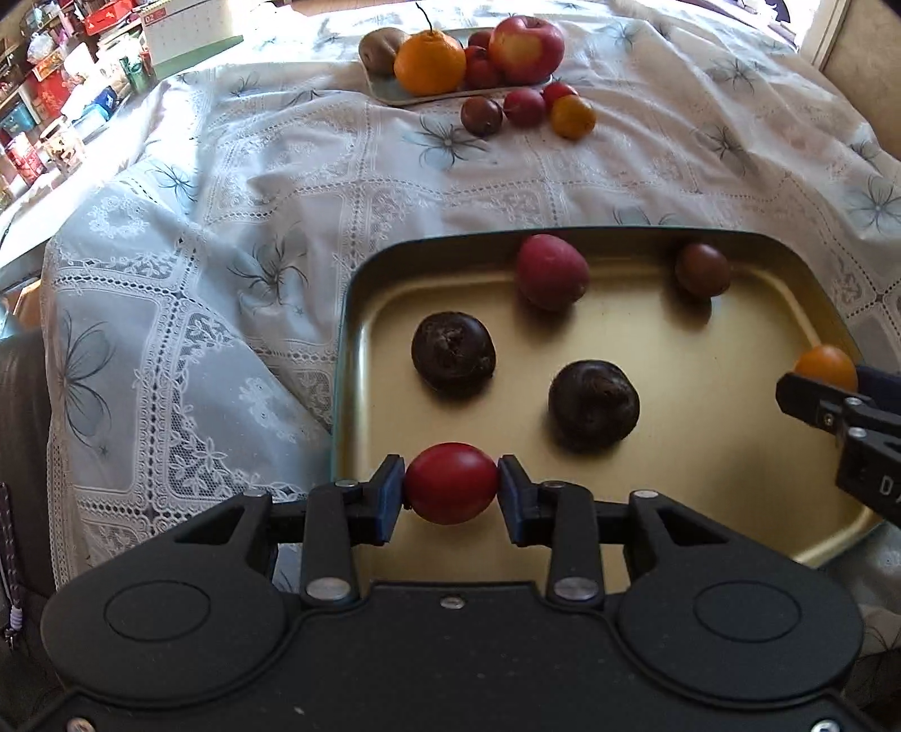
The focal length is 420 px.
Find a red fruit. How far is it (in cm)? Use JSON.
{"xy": [450, 490], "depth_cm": 13.5}
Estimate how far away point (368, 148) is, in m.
0.29
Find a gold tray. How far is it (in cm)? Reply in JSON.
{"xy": [776, 293], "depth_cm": 23.9}
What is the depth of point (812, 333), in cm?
21.7
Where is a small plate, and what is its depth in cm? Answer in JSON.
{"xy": [389, 93], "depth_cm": 34.5}
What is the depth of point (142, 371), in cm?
16.3
